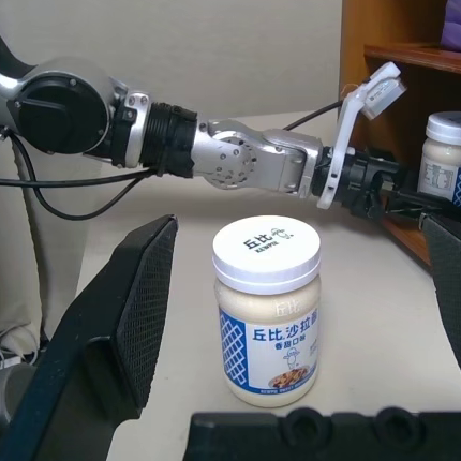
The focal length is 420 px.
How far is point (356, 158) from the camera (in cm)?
34.3
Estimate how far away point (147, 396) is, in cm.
7.9
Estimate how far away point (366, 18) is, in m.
0.363
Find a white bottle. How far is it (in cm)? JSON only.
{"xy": [267, 285], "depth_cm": 19.3}
